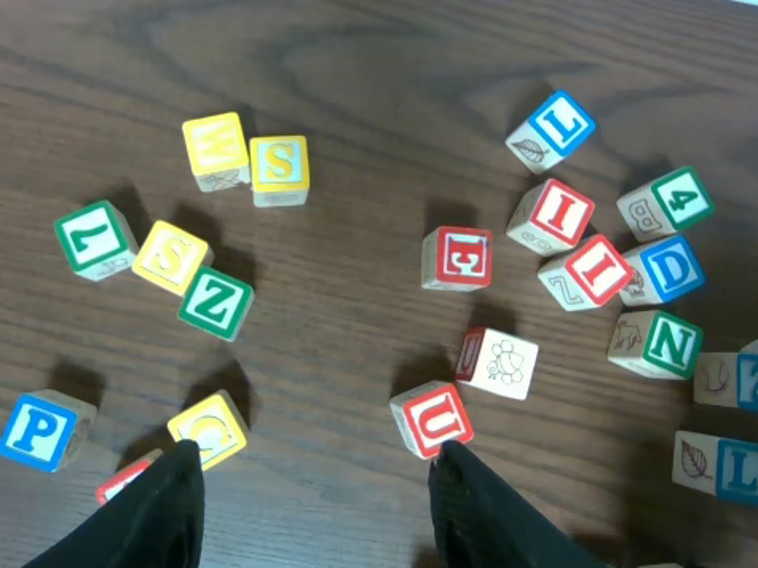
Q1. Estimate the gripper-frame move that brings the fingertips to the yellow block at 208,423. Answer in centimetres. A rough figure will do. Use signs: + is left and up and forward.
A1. (+5, -10, +13)

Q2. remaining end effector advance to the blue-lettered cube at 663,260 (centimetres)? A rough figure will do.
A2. 19

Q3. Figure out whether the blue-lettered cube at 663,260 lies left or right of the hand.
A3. right

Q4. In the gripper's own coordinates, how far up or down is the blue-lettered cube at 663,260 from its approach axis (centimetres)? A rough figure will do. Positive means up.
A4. -4

